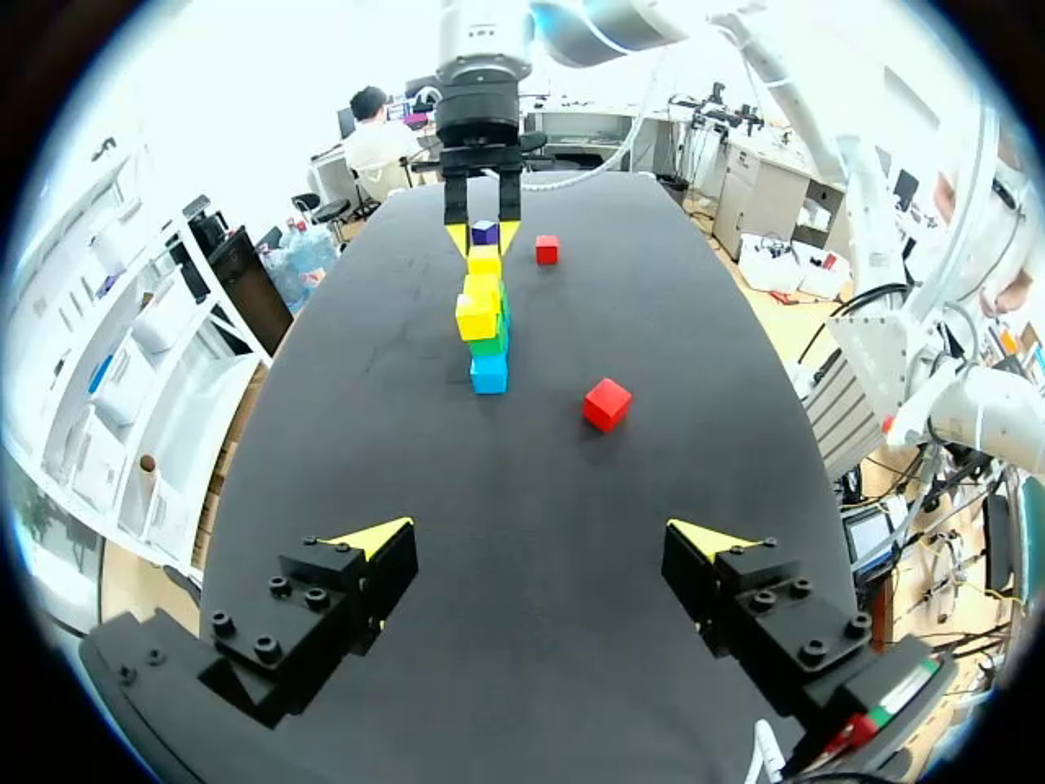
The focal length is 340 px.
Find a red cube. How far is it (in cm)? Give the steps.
Pixel: (608, 400)
Opposite edges: (590, 422), (620, 388)
Apparent span = sqrt((620 - 590)^2 + (422 - 388)^2) = 45 px
Actual span ≈ 4.1 cm
Distance from the camera = focal length * actual span / apparent span = 340 * 4.1 / 45 = 31.0 cm
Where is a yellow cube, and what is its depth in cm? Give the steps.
Pixel: (477, 319)
Opposite edges: (456, 317), (497, 317)
Apparent span = 497 - 456 = 41 px
Actual span ≈ 3.5 cm
Distance from the camera = focal length * actual span / apparent span = 340 * 3.5 / 41 = 29.0 cm
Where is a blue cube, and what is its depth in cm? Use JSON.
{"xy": [487, 368], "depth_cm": 31.8}
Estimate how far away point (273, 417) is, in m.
0.332
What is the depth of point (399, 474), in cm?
29.0
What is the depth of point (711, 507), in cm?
25.6
